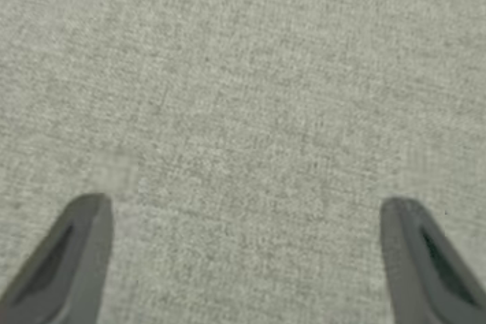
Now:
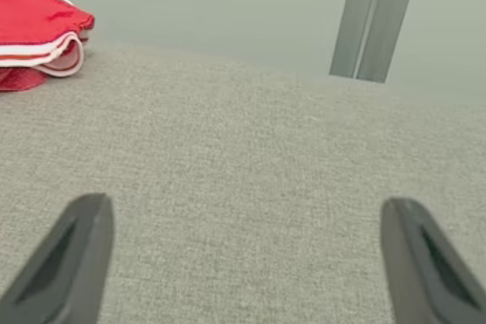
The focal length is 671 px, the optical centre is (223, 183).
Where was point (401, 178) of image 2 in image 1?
out of view
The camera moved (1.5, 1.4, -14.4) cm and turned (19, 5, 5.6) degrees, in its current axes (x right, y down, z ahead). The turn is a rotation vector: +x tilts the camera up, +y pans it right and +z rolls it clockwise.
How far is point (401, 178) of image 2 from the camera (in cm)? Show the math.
Match in image 1: out of view, so can't triangulate
Depth ≈ 37.0 cm
